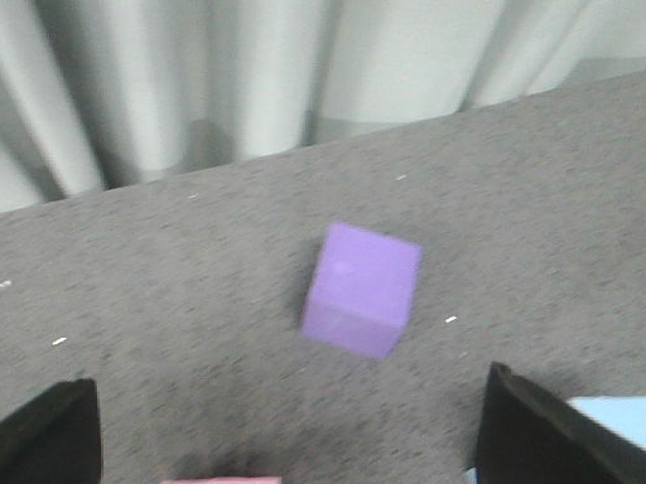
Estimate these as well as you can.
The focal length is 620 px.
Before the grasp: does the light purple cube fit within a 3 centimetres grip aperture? No.
